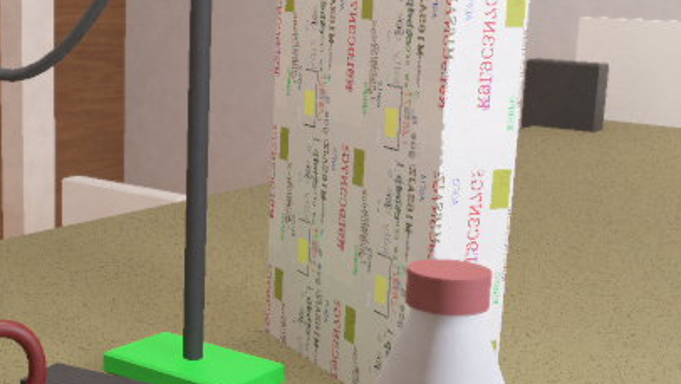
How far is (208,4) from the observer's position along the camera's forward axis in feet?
2.307

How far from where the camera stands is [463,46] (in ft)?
2.119

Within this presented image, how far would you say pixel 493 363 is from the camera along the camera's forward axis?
1.366 ft

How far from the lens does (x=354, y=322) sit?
0.744m

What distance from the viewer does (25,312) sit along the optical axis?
2.864 feet

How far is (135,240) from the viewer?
1.128 meters

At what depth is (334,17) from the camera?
748 mm
